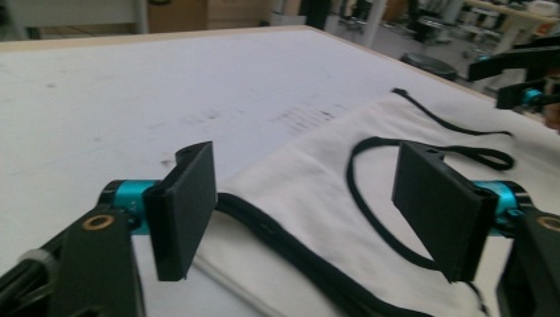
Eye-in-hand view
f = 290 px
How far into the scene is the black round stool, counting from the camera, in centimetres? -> 159.1cm.
